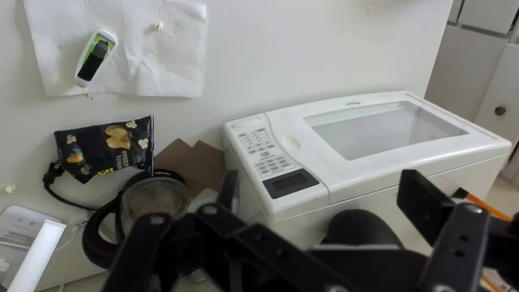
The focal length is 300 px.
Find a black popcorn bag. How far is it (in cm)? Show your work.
Position in the image: (99, 148)
Edge pixels: (103, 124), (111, 172)
Span in the image = √((111 - 103)² + (172 - 124)²) = 49 px
Physical span ≈ 9.3 cm
Depth = focal length · physical span / span in the image = 300 · 9.3 / 49 = 56.9 cm
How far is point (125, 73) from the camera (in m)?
0.551
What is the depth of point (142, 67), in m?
0.554
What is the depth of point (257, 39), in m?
0.608
